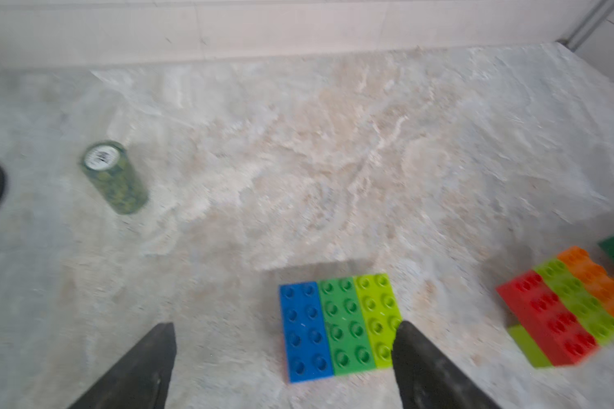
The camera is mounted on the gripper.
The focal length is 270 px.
[INFO] measured fingertip distance to the green brick @ 345,326 (millimetres): 134
